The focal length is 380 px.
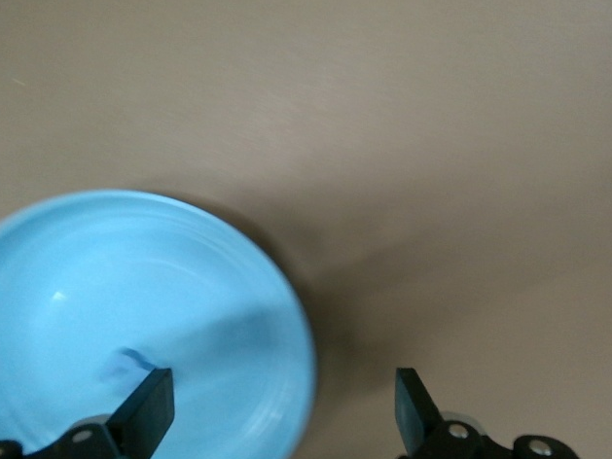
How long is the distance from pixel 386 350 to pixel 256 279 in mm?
93

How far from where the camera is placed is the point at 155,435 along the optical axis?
131mm

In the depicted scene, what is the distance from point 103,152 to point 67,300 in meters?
0.085

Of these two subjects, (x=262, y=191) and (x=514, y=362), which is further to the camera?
(x=514, y=362)

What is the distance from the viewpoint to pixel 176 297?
0.697 ft

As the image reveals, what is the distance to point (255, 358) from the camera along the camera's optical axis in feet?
0.713

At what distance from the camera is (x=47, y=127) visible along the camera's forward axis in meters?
0.203

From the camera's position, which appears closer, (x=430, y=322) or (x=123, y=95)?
(x=123, y=95)

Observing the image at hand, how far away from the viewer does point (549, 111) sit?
212 mm

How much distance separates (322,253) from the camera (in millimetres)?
219

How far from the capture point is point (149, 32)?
198 mm

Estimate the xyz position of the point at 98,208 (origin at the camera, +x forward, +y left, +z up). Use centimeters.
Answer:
(19.5, 10.7, 1.1)

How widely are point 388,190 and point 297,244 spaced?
0.200ft

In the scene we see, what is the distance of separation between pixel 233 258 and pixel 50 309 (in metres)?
0.109

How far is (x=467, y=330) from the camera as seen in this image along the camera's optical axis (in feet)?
0.752

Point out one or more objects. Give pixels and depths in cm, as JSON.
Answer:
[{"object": "blue plate", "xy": [141, 288], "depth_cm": 21.2}]

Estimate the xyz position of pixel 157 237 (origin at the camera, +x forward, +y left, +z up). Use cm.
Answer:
(20.6, 8.1, -0.5)
